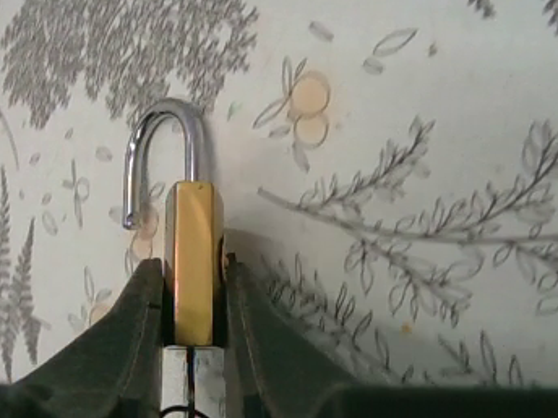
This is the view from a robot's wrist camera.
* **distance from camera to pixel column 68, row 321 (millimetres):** 196
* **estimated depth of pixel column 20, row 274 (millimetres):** 214
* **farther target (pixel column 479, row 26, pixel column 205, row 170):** pixel column 205, row 170
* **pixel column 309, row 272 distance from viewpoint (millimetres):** 142
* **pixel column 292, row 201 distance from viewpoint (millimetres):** 145
